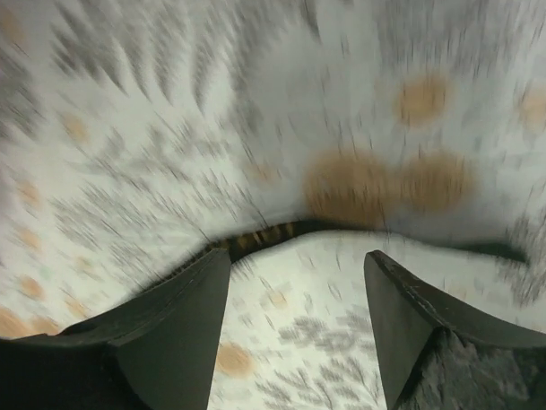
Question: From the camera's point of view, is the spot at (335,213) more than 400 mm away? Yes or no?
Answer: no

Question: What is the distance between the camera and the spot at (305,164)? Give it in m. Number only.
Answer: 0.190

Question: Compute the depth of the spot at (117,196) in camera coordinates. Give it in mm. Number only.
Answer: 230

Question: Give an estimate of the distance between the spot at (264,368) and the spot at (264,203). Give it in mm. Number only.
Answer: 116

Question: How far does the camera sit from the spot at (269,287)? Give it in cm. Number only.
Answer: 22.4

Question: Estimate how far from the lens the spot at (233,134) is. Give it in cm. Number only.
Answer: 19.5

